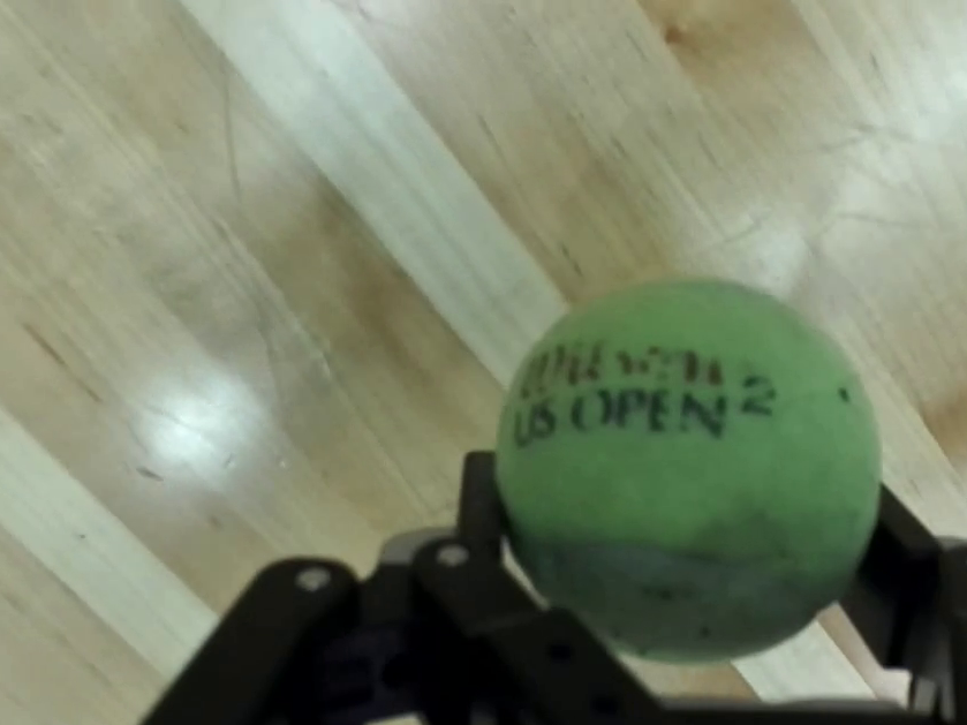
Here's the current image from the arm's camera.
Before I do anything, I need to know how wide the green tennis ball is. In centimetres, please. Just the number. 5.9
